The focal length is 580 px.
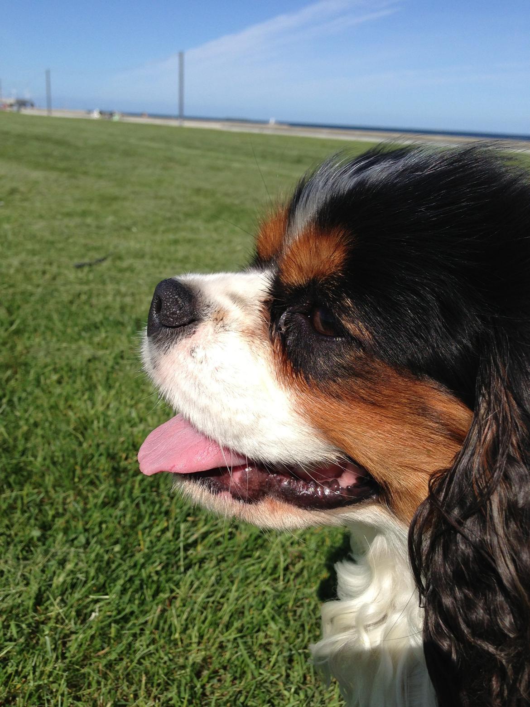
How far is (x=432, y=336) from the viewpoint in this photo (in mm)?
1461

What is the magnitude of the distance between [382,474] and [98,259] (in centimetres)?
489

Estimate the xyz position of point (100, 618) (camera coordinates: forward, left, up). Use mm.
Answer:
(1939, 553, -890)

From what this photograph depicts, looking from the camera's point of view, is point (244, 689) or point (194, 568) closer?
point (244, 689)

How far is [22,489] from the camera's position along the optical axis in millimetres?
2422

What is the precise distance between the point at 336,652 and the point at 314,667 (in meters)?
0.18

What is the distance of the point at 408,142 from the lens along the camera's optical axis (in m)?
2.37

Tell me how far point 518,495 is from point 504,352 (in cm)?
33

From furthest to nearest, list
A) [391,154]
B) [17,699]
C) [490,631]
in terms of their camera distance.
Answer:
[391,154] > [17,699] > [490,631]

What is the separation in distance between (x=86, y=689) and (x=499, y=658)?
1203mm

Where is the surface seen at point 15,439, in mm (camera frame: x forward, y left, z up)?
(2721, 1176, -405)

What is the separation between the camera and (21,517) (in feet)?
7.44

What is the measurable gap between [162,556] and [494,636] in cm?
129

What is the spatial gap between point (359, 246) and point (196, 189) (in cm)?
1063

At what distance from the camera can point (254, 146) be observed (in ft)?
73.8

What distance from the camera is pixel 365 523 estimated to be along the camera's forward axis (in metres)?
1.70

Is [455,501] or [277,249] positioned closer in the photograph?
[455,501]

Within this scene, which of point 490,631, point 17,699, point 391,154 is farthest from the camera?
point 391,154

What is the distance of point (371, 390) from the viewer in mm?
1508

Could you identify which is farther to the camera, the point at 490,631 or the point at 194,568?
the point at 194,568

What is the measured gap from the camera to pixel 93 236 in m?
6.84

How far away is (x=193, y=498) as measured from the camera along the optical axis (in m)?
1.83

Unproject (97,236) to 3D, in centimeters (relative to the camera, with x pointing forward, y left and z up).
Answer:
(689, 200, 140)
